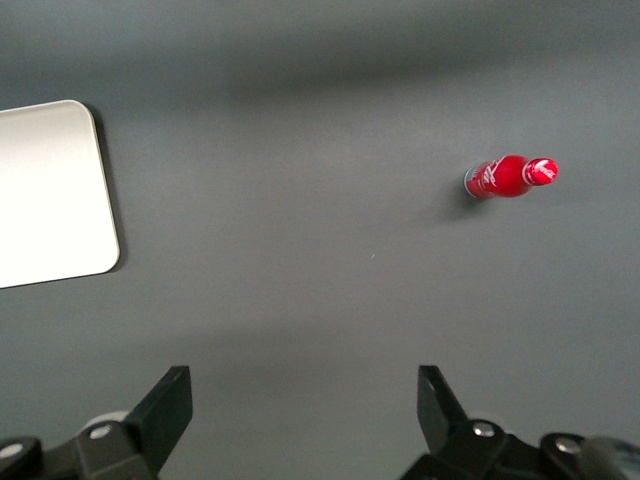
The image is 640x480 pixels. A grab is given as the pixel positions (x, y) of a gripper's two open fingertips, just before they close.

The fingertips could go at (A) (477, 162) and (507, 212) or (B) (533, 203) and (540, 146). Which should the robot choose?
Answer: B

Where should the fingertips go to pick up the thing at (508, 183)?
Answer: [[521, 151], [528, 197]]

